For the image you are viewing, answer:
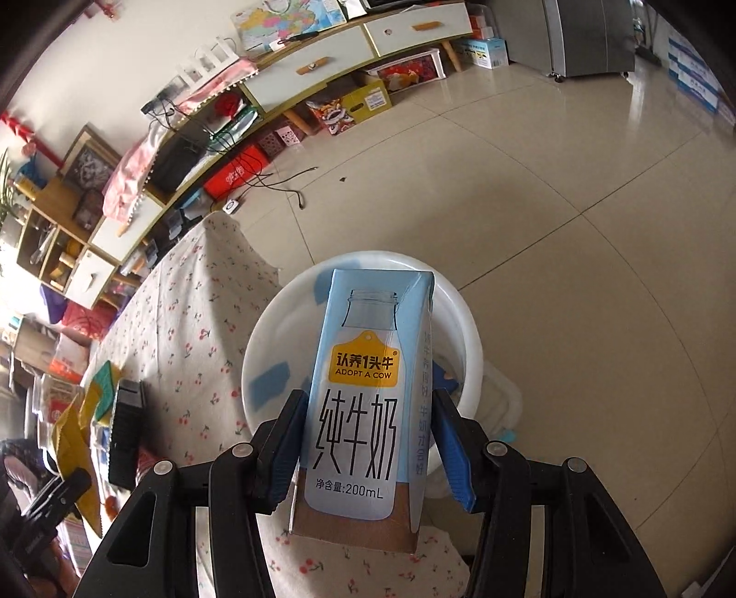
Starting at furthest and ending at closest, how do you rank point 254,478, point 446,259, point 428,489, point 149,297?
point 446,259, point 149,297, point 428,489, point 254,478

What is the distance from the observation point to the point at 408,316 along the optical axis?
0.381 ft

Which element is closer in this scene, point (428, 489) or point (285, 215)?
point (428, 489)

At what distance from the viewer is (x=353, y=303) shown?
121mm

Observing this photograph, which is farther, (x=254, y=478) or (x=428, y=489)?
(x=428, y=489)

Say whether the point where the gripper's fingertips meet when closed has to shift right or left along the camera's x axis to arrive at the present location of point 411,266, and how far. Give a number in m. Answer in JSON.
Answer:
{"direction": "right", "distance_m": 0.030}

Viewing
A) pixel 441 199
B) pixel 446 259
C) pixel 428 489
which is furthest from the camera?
pixel 441 199

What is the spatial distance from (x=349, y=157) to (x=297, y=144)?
0.355 metres

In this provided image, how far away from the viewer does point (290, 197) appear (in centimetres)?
81.7

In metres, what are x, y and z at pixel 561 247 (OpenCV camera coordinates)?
(0.383, -0.153, 0.460)

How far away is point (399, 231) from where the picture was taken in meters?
0.609

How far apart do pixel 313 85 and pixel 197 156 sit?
1.755ft

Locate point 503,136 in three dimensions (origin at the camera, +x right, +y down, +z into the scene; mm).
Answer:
(383, -539, 619)

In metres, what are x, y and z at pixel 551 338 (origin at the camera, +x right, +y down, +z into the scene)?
(0.311, 0.025, 0.417)

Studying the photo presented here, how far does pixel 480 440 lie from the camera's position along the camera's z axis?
8.2cm

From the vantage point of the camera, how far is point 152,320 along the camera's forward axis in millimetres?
304

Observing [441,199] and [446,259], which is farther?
[441,199]

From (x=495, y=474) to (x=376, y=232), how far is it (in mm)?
618

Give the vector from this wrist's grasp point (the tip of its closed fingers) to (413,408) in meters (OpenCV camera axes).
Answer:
(0.015, -0.005, -0.028)

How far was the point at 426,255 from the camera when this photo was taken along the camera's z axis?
0.561 meters

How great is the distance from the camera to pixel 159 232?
94.3 centimetres

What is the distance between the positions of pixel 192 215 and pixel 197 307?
972 mm

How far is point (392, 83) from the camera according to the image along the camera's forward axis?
84.9 cm

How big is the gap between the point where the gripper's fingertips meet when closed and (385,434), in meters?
0.034

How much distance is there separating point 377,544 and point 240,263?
15.81 inches

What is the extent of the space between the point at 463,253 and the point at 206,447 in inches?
20.85

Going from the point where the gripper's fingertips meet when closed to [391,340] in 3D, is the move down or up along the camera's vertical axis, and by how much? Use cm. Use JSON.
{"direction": "up", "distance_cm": 3.0}
